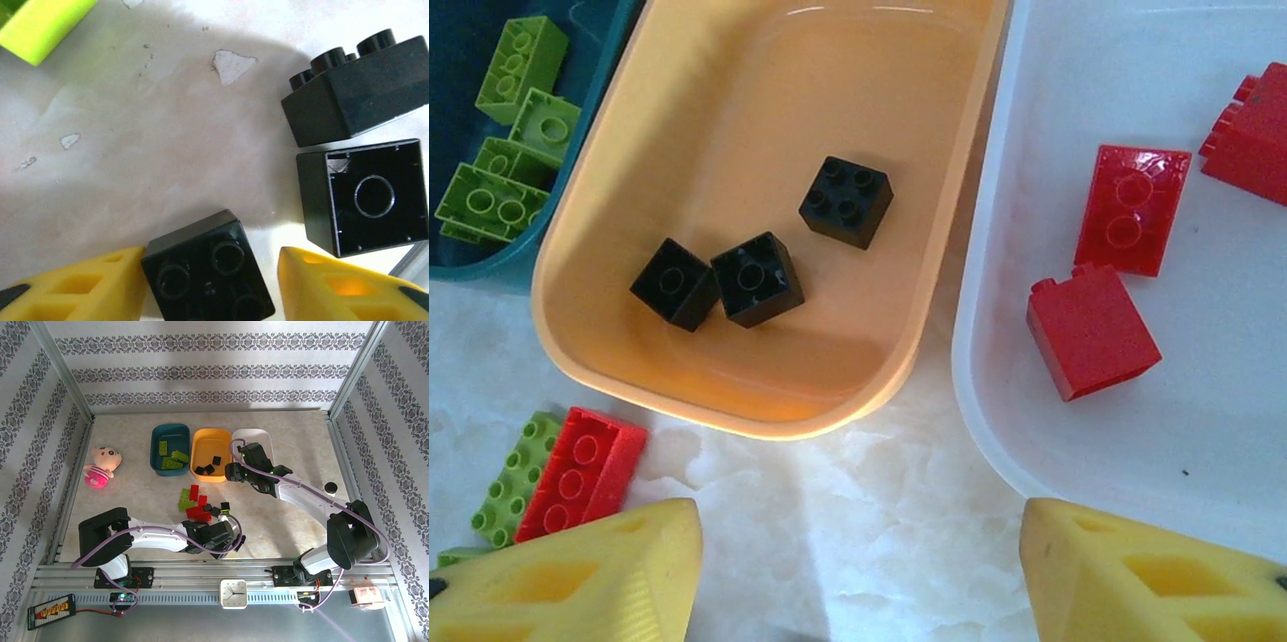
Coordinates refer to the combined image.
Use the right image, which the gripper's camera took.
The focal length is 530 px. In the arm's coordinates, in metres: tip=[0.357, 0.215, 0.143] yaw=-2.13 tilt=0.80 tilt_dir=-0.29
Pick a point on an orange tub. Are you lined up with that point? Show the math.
Orange tub: at (872, 93)
Spot straight below the gripper: (946, 508)
Gap right in the picture ≈ -0.024 m
Gap up in the picture ≈ 0.203 m
Picture right, in the arm's axes = (cos(yaw), sin(yaw)) = (cos(-2.13), sin(-2.13)) = (-0.531, -0.848)
Picture up, in the arm's axes = (-sin(yaw), cos(yaw)) = (0.848, -0.531)
Move = gap right × picture right + gap up × picture up = -0.024 × (-0.531, -0.848) + 0.203 × (0.848, -0.531) = (0.185, -0.087) m
Goal = tip + move = (0.357, 0.215) + (0.185, -0.087) = (0.542, 0.128) m
Distance to move = √(0.185² + (-0.087)²) = 0.204 m
Lined up (within 0.02 m)? 0.204 ≥ 0.02, so no
